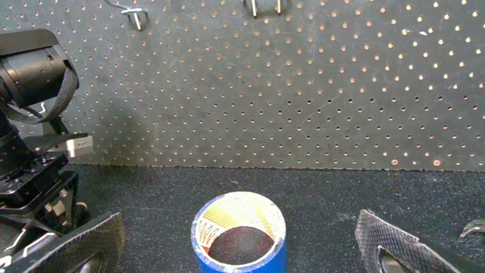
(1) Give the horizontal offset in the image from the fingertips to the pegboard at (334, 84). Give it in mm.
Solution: Right by 111mm
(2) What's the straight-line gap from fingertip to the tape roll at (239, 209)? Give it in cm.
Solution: Roughly 17.9cm
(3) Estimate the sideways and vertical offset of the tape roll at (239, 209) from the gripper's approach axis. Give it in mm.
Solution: Left by 4mm, down by 123mm
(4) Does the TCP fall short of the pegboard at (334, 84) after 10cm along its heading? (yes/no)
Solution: Yes
